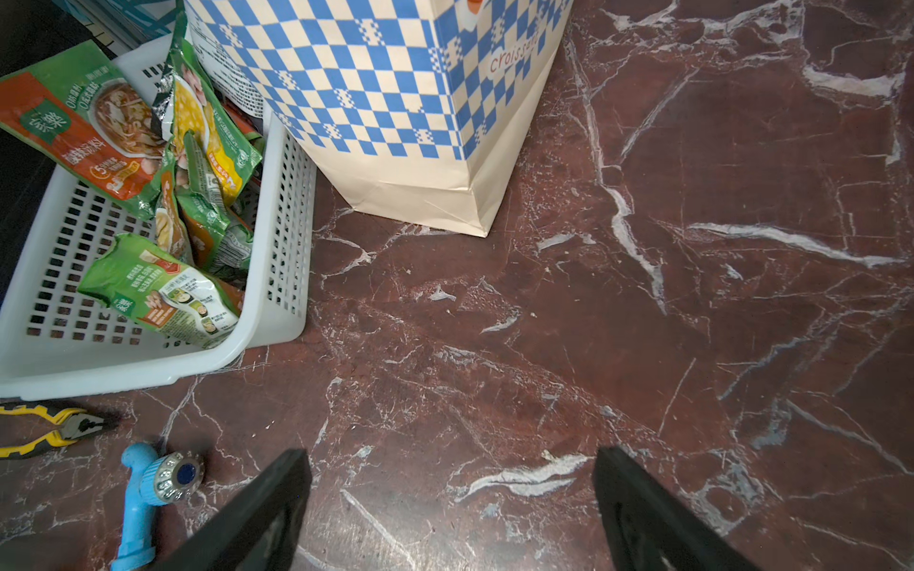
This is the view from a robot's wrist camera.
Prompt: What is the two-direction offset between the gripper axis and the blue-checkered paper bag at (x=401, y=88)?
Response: 28 millimeters left, 97 millimeters up.

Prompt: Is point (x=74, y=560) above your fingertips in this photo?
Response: No.

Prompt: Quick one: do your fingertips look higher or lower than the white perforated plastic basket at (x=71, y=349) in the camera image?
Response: Lower.

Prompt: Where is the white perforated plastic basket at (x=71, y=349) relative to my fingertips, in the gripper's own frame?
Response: 357 millimeters left, 101 millimeters down, 177 millimeters forward.

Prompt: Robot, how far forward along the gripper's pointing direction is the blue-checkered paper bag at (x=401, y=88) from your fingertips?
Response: 140 millimeters.

